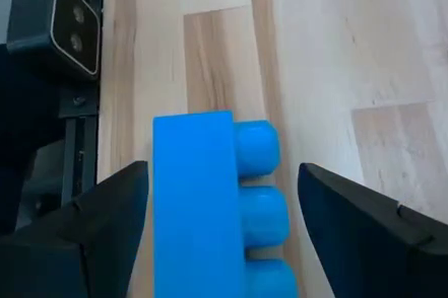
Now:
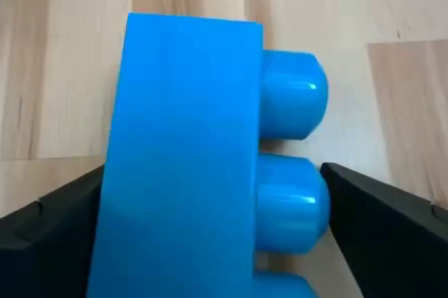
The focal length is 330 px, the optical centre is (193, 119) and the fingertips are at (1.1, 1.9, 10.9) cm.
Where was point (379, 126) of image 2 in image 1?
[360, 167]
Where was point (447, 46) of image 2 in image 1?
[410, 108]
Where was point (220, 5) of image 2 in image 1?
[246, 88]
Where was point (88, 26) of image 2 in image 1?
[160, 106]
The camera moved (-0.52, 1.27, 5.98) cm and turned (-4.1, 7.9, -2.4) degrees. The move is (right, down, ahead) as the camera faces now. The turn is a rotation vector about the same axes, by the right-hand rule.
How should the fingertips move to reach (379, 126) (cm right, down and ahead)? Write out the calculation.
Match in image 1: (360, 167)
Lens distortion: small
Without the rotation = (360, 167) rotated by (4.1, -7.9, 2.4) degrees = (304, 147)
Shift in x = 304 - 379 = -75 px
Pixels from centre = 304 - 193 = 111 px
Depth = (focal length * move right - pixels from centre * move ahead) / shift = (330 * (-0.52) - 111 * 5.98) / (-75) = (-171.6 - 663.78) / (-75) = -835.38 / (-75) = 11.1 cm
Right of the camera = (x - centre x) * depth / focal length = (379 - 193) * 11.1 / 330 = 6.3 cm
Down from the camera = (y - centre y) * depth / focal length = (126 - 119) * 11.1 / 330 = 0.2 cm
From the fingertips = (right, down, depth) - fingertips = (6.3, 0.2, 11.1) - (1.1, 1.9, 10.9) = (5.2, -1.7, 0.2) cm
Between the fingers? no
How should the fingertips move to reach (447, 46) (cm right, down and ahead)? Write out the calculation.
Match in image 1: (410, 108)
Lens distortion: small
Without the rotation = (410, 108) rotated by (4.1, -7.9, 2.4) degrees = (351, 94)
Shift in x = 351 - 447 = -96 px
Pixels from centre = 351 - 193 = 158 px
Depth = (focal length * move right - pixels from centre * move ahead) / shift = (330 * (-0.52) - 158 * 5.98) / (-96) = (-171.6 - 944.84) / (-96) = -1116.44 / (-96) = 11.6 cm
Right of the camera = (x - centre x) * depth / focal length = (447 - 193) * 11.6 / 330 = 8.9 cm
Down from the camera = (y - centre y) * depth / focal length = (46 - 119) * 11.6 / 330 = -2.6 cm
From the fingertips = (right, down, depth) - fingertips = (8.9, -2.6, 11.6) - (1.1, 1.9, 10.9) = (7.8, -4.5, 0.7) cm
Between the fingers? no
